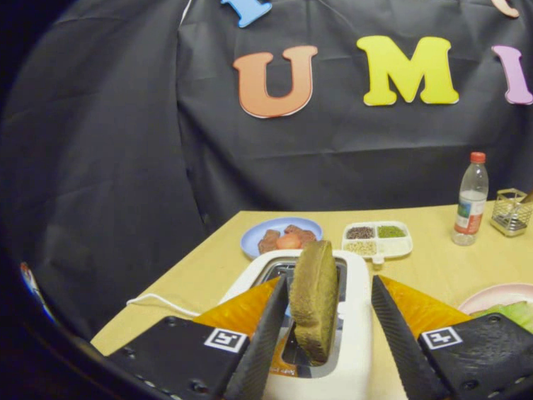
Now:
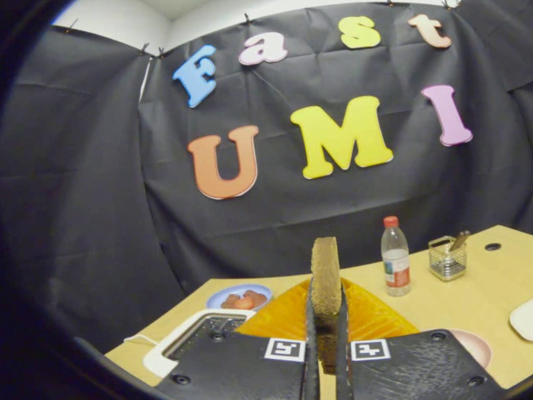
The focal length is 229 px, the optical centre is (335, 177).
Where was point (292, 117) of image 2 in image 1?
[358, 43]
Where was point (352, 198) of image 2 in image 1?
[413, 134]
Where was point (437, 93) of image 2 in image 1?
[506, 52]
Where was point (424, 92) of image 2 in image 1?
[494, 48]
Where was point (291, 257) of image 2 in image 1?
[338, 189]
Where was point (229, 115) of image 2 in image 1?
[285, 35]
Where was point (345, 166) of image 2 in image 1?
[409, 98]
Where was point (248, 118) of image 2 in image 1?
[307, 39]
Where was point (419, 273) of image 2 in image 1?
[477, 223]
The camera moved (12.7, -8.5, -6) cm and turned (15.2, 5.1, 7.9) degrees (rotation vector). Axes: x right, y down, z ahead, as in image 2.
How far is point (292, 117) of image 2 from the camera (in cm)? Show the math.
Match in image 1: (358, 43)
Lens distortion: too large to triangulate
Estimated depth ≈ 85.8 cm
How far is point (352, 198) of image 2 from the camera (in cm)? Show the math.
Match in image 1: (413, 134)
Lens distortion: too large to triangulate
Estimated depth ≈ 85.2 cm
